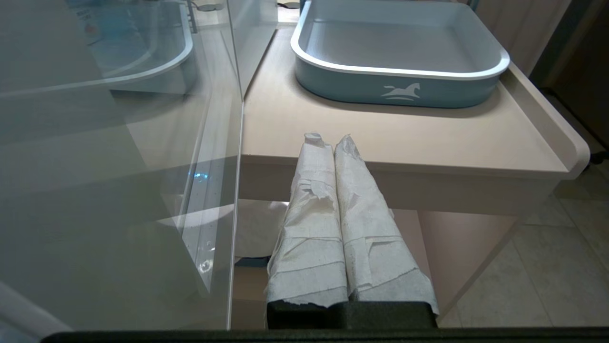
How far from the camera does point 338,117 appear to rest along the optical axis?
1.514 ft

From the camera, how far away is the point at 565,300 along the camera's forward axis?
1.168 metres

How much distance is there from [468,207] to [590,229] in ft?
4.581

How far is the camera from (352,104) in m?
0.487

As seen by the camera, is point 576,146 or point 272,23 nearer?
point 576,146

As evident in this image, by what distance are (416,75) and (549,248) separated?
1332 mm

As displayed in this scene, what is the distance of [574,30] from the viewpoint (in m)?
1.928

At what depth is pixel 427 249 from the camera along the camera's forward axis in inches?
33.33

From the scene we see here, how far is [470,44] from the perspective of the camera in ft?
1.953

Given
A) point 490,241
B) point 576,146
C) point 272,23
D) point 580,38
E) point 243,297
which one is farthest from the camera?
point 580,38

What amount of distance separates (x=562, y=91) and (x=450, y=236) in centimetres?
207.7

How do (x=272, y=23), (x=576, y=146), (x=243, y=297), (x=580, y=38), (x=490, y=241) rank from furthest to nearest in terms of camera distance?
1. (x=580, y=38)
2. (x=243, y=297)
3. (x=272, y=23)
4. (x=490, y=241)
5. (x=576, y=146)

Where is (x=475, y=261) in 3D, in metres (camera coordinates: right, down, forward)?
(0.335, 0.175, 0.607)

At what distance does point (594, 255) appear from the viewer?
1291 millimetres

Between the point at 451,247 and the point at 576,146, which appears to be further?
the point at 451,247

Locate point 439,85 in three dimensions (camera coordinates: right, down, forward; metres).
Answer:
(0.197, -0.128, 0.453)

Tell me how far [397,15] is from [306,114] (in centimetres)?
40.9

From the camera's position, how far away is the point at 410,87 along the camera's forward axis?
0.459 meters

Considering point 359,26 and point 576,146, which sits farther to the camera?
point 359,26

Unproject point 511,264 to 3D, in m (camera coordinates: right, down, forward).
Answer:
(0.852, 0.381, 1.268)

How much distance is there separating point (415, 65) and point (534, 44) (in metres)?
0.667

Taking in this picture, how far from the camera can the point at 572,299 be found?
3.840 ft

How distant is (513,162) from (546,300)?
112.7cm
